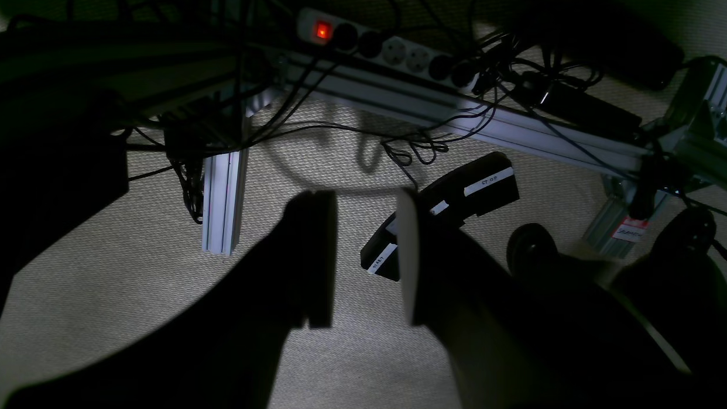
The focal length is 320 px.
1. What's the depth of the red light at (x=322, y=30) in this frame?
approx. 52.2 centimetres
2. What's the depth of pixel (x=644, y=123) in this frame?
approx. 63.6 centimetres
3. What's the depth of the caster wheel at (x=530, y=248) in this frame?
approx. 71.6 centimetres
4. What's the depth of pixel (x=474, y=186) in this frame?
approx. 64.3 centimetres
